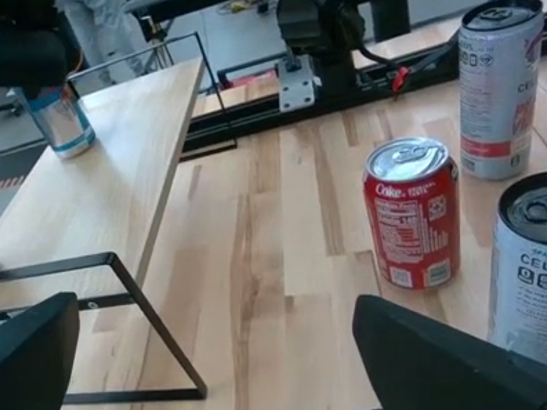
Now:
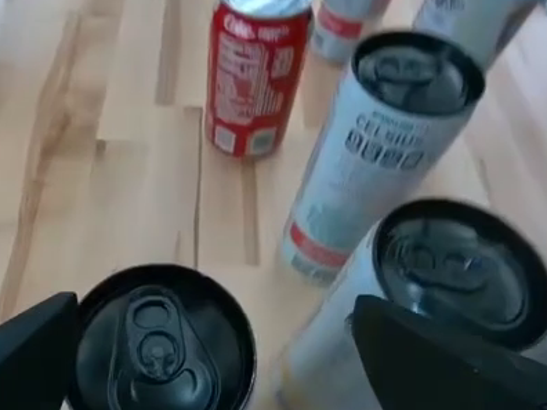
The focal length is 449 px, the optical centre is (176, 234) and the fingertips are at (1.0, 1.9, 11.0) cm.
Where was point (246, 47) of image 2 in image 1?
[400, 205]
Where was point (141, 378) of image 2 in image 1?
out of view
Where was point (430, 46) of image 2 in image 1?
out of view
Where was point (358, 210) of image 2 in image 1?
out of view
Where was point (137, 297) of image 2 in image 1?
out of view
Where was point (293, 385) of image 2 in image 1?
out of view
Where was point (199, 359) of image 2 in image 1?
out of view
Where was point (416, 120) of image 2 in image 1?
out of view
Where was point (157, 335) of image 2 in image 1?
out of view
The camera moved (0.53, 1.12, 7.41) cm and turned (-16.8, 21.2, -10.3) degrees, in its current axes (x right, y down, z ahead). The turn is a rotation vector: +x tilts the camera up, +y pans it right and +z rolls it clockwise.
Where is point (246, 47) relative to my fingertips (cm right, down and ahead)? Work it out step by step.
Same point in image 1: (400, 205)
Lens distortion: small
With the camera's turn undone = (400, 205) rotated by (16.8, -21.2, 10.3) degrees = (237, 101)
Disparity in y = 101 - 47 = 54 px
Pixels from centre = 101 - 234 = -133 px
Depth = (focal length * move down - pixels from centre * move ahead) / disparity = (449 * 1.12 - (-133) * 7.41) / 54 = (502.88 - (-985.53)) / 54 = 1488.41 / 54 = 27.6 cm
Right of the camera = (x - centre x) * depth / focal length = (246 - 176) * 27.6 / 449 = 4.3 cm
Down from the camera = (y - centre y) * depth / focal length = (47 - 234) * 27.6 / 449 = -11.5 cm
Offset = (right, down, depth) - fingertips = (4.3, -11.5, 27.6) - (1.0, 1.9, 11.0) = (3.3, -13.4, 16.6) cm
Would closing now pinch that exact spot? no
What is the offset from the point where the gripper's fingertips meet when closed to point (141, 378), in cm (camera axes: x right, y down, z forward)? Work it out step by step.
Same point in image 1: out of view, so can't triangulate
Depth ≈ 11.9 cm
Right of the camera = (x - centre x) * depth / focal length = (141 - 176) * 11.9 / 449 = -0.9 cm
Down from the camera = (y - centre y) * depth / focal length = (378 - 234) * 11.9 / 449 = 3.8 cm
Offset = (right, down, depth) - fingertips = (-0.9, 3.8, 11.9) - (1.0, 1.9, 11.0) = (-1.9, 1.9, 0.9) cm
Would closing now pinch that exact spot? no
